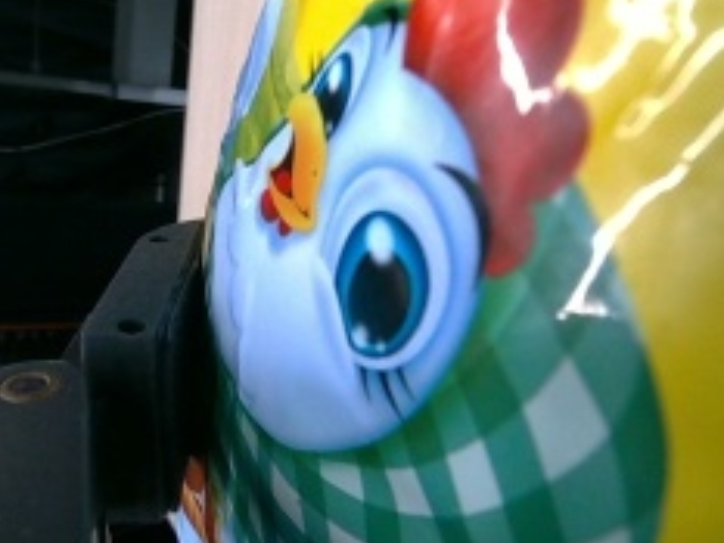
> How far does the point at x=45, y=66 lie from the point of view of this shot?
1.48m
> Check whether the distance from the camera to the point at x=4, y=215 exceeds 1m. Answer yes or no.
Yes
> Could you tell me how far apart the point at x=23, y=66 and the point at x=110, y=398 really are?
1.62m
